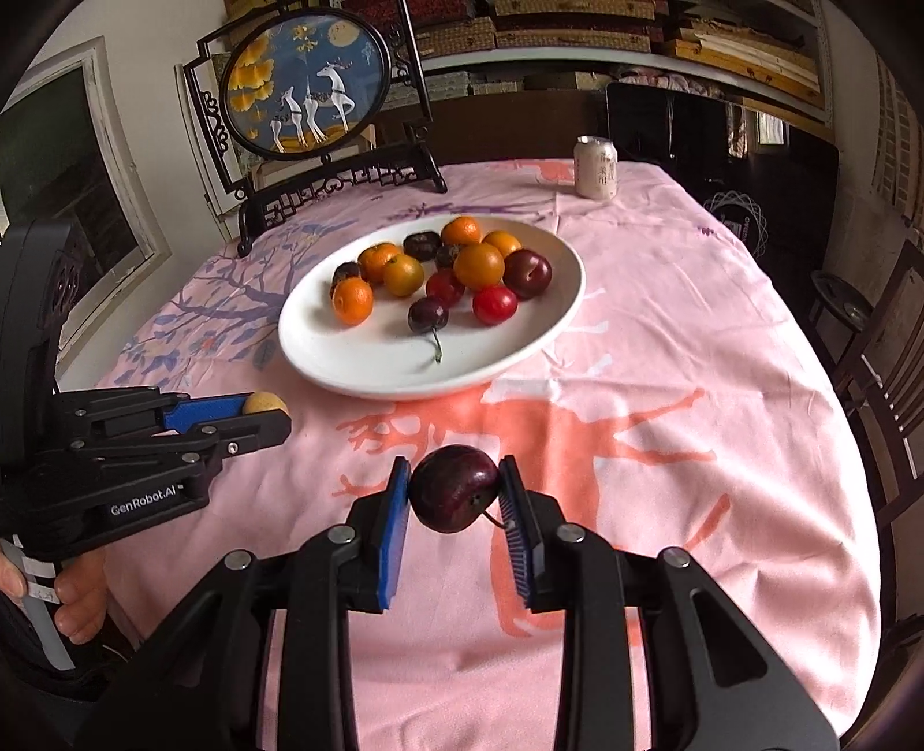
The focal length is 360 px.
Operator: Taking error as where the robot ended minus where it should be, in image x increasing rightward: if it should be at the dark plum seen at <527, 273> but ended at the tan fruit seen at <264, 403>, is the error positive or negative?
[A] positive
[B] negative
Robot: B
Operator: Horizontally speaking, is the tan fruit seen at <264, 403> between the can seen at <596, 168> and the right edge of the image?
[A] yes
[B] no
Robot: B
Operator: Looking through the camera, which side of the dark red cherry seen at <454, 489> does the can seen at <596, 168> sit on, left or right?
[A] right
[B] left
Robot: A
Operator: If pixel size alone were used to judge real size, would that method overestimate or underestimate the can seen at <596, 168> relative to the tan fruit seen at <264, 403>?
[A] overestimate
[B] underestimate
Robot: B
